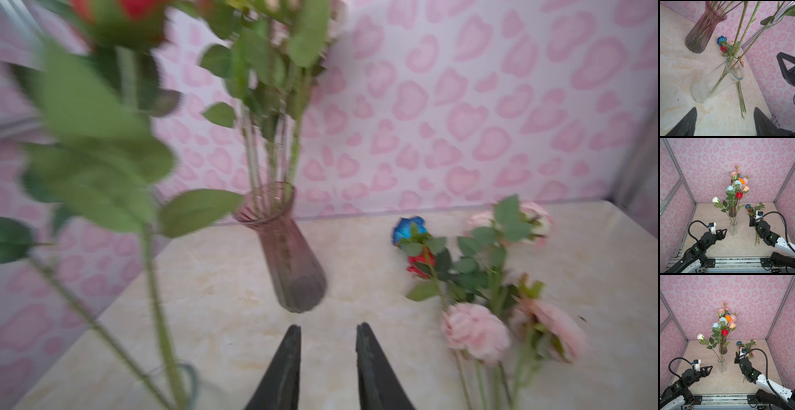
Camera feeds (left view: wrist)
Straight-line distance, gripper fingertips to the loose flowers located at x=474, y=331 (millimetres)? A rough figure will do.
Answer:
Roughly 285 mm
